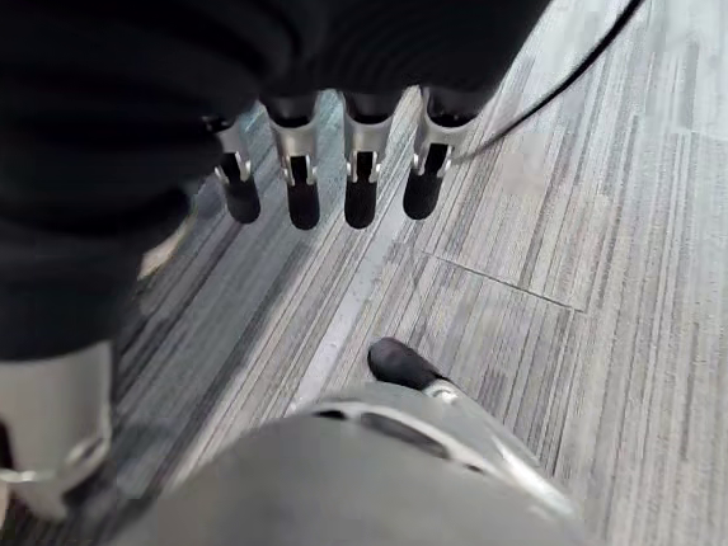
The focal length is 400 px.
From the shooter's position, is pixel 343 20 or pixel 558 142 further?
pixel 558 142

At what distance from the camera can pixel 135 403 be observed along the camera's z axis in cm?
54.5

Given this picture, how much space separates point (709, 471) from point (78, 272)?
0.690 m

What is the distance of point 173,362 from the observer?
22.54 inches

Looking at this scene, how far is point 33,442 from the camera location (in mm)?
76

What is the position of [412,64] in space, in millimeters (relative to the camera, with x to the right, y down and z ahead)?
(9, -40, 79)

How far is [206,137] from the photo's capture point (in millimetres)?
63

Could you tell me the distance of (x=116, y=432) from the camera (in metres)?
0.530

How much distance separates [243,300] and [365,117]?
523mm

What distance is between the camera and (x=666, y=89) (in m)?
0.816

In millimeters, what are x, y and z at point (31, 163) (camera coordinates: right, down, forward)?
(-41, -13, 49)

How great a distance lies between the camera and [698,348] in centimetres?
56.8

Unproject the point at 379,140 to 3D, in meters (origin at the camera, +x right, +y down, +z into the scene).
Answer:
(0.006, -0.051, 0.157)

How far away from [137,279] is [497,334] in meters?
0.569

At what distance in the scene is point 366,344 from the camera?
1.907 feet

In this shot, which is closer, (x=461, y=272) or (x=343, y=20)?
(x=343, y=20)

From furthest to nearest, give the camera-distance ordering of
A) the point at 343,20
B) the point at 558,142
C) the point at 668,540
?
the point at 558,142 → the point at 668,540 → the point at 343,20

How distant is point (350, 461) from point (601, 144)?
0.803 metres

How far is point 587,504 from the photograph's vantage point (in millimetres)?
479

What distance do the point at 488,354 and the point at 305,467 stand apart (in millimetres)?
471

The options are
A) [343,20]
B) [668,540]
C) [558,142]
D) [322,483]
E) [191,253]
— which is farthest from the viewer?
[558,142]

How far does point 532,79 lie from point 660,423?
0.666m
